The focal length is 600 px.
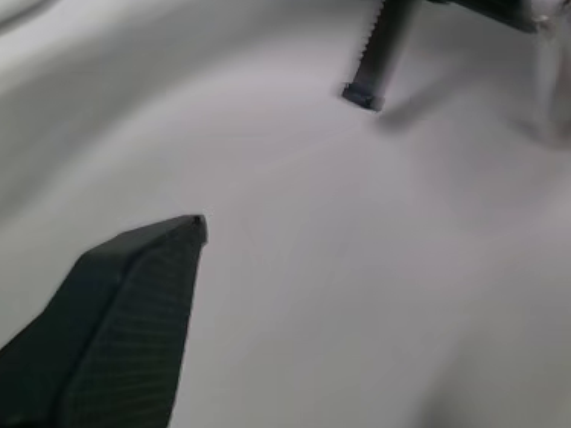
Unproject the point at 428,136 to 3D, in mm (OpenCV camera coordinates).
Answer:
(45, -25, 187)

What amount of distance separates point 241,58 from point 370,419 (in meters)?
0.16

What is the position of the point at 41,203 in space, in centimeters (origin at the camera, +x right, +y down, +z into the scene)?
(-9.0, -0.4, 23.4)

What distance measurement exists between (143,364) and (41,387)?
0.054 ft

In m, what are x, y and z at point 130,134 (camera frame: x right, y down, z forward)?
(-0.060, -0.031, 0.241)

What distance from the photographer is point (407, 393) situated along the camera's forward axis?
0.14 meters

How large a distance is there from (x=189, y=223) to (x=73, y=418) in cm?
4.0

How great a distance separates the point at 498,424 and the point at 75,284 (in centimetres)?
9.4

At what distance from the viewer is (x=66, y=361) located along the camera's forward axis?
0.207 ft

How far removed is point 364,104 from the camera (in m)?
0.20

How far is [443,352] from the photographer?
0.14m

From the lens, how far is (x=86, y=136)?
249mm

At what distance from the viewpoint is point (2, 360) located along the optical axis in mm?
65

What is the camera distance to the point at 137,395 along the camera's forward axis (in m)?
0.07

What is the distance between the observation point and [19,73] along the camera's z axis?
0.969 feet

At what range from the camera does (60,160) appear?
0.25m
